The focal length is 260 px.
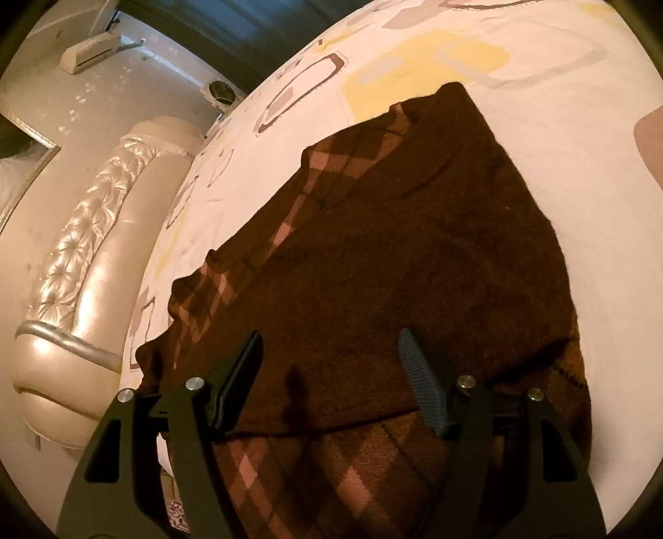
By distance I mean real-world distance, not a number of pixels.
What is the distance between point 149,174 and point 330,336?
4.909 ft

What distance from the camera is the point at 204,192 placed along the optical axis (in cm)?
60.2

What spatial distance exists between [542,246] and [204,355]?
264 millimetres

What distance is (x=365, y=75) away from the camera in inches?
10.28

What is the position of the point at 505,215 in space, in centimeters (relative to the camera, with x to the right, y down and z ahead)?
(7.5, -2.3, 9.0)

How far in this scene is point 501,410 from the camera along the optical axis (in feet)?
0.18

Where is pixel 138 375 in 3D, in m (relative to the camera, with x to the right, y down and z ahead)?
(-0.498, 0.274, 0.473)

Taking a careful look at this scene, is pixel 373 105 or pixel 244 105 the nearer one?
pixel 373 105

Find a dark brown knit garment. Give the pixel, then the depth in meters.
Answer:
(394, 249), 0.127 meters

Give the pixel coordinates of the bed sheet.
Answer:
(539, 125)

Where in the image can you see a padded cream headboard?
[83,270]

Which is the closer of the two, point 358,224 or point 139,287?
point 358,224

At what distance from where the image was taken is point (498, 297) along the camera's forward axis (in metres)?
0.08

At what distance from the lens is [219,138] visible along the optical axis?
1.02m

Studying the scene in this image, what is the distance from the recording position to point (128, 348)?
64.3 cm

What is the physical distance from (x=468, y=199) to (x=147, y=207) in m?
1.37

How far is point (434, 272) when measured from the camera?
106 millimetres

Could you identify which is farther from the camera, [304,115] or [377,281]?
[304,115]

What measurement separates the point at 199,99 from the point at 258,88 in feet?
4.14

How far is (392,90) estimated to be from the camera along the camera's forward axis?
20.4cm
